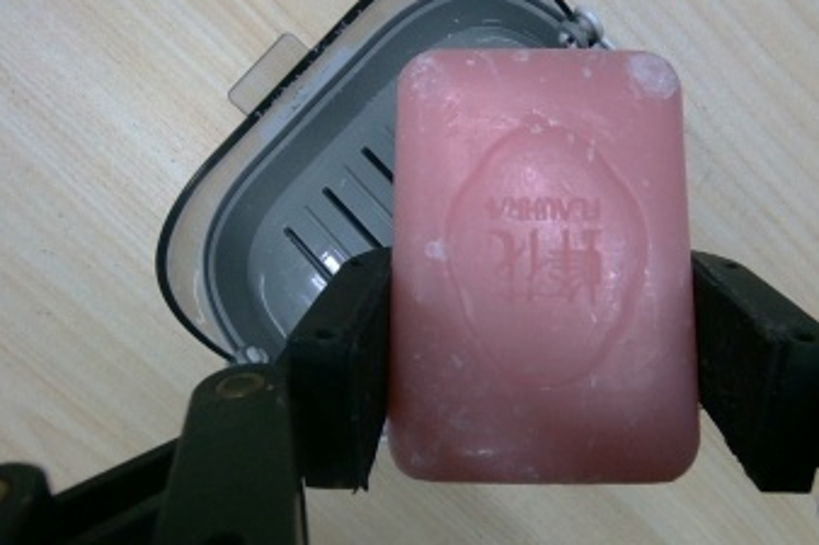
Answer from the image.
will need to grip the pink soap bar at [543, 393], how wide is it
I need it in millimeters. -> 49 mm
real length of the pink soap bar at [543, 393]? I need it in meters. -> 0.070 m
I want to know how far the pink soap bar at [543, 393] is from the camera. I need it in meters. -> 0.084 m
